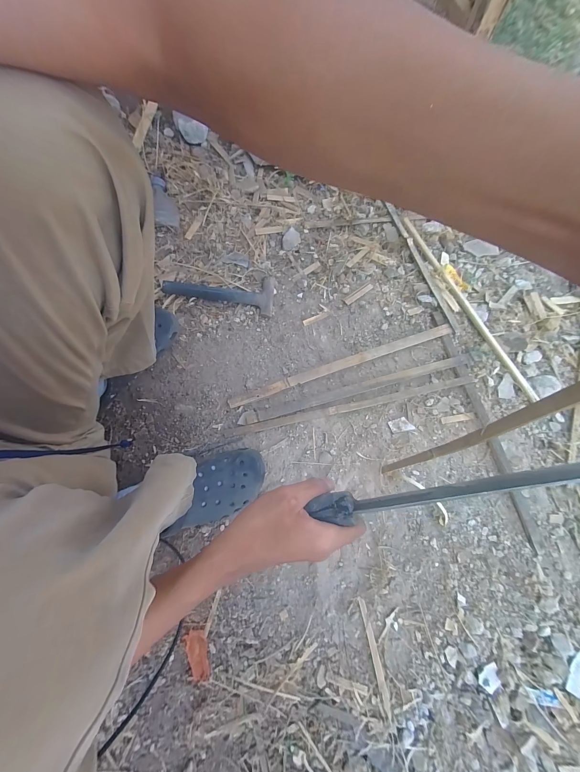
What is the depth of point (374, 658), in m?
0.479
